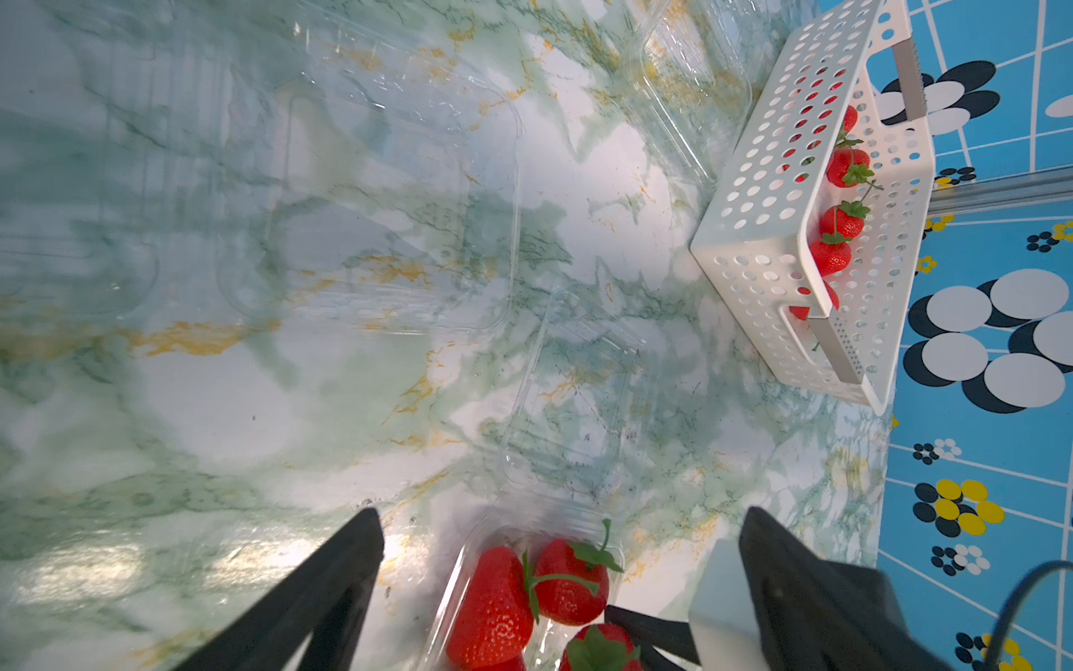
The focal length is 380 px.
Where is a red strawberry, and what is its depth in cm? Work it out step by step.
Location: (601, 648)
Endpoints: (566, 647), (634, 647)
Apparent size = 634 - 566 = 68 px
Real size: about 3.2 cm
Depth = focal length * real size / apparent size = 380 * 3.2 / 68 = 17.9 cm
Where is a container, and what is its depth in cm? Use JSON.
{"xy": [575, 431], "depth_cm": 22.9}
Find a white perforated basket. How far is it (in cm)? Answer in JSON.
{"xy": [758, 229], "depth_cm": 24.5}
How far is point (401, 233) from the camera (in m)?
0.17
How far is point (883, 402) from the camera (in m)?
0.31
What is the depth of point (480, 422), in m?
0.19
